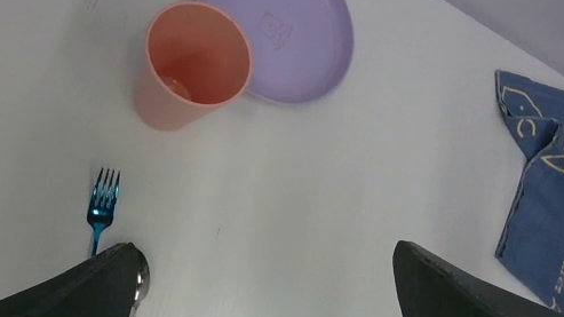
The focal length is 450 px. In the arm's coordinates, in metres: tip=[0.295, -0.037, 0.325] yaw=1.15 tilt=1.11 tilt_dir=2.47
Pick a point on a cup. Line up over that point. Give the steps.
Cup: pixel (192, 64)
Spot straight below the gripper: (125, 270)
Gap right in the image ≈ 0.047 m
Gap up in the image ≈ 0.197 m
Image right, in the arm's axes = (cos(yaw), sin(yaw)) = (cos(1.15), sin(1.15)) = (0.408, 0.913)
Image up, in the arm's axes = (-sin(yaw), cos(yaw)) = (-0.913, 0.408)
Move = gap right * image right + gap up * image up = 0.047 * (0.408, 0.913) + 0.197 * (-0.913, 0.408) = (-0.161, 0.123) m
Target = tip + move = (0.295, -0.037) + (-0.161, 0.123) = (0.134, 0.086) m
Distance to move = sqrt((-0.161)^2 + 0.123^2) = 0.203 m
Already lined up (within 0.02 m)? 0.203 >= 0.02, so no
